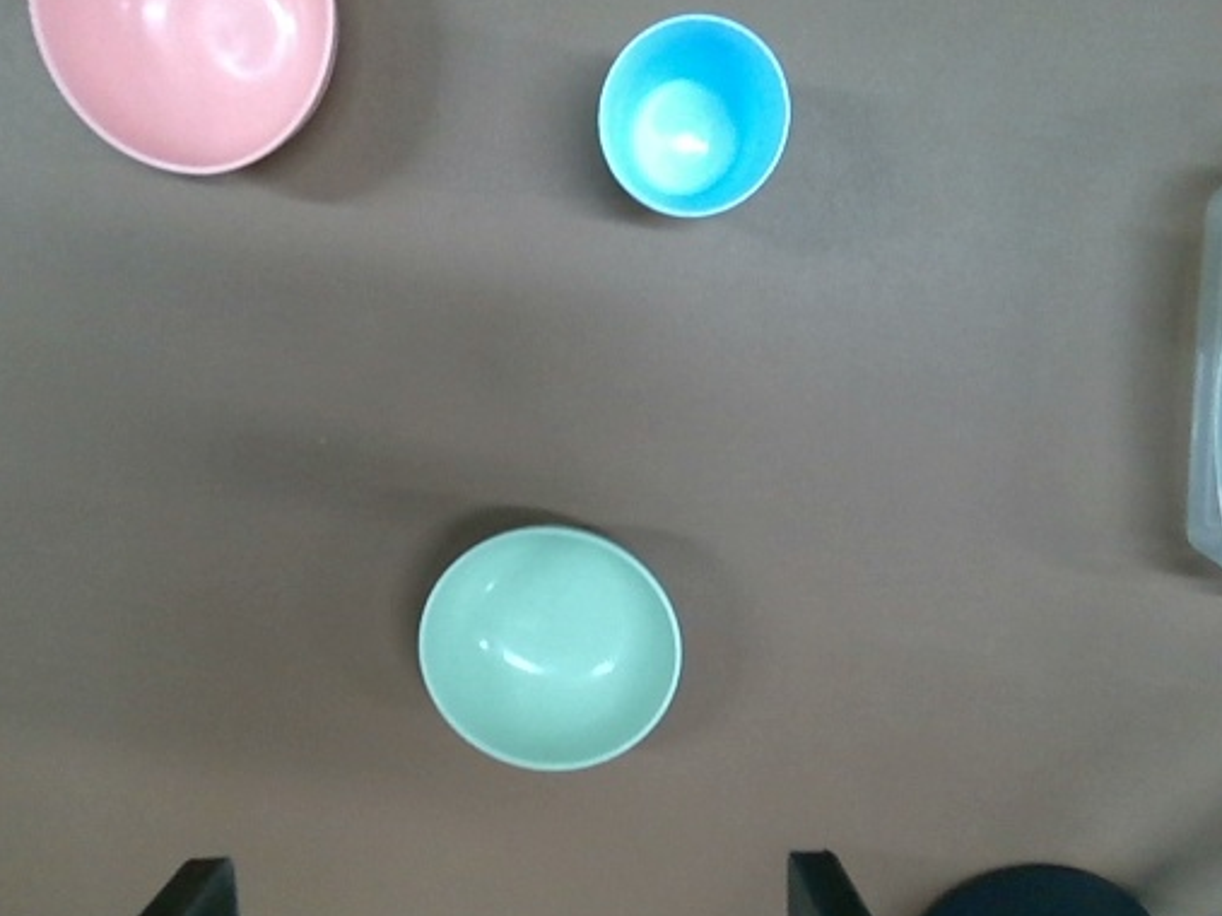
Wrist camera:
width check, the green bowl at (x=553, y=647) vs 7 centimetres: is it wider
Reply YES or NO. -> YES.
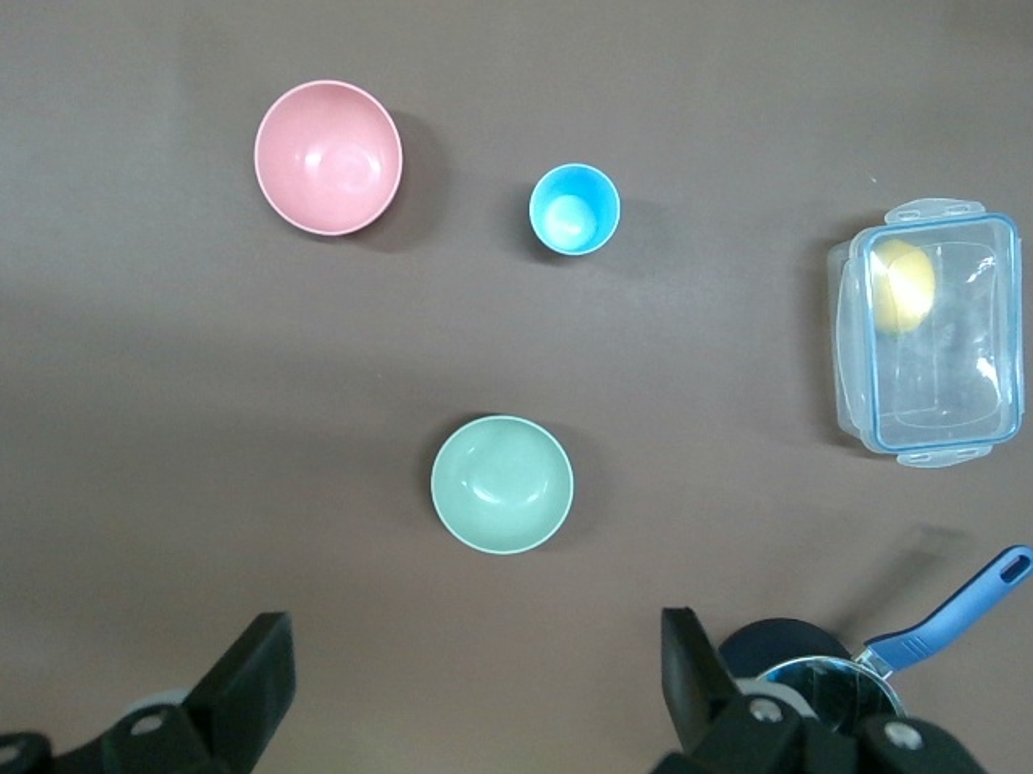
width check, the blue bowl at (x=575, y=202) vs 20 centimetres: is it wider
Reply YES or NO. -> NO.
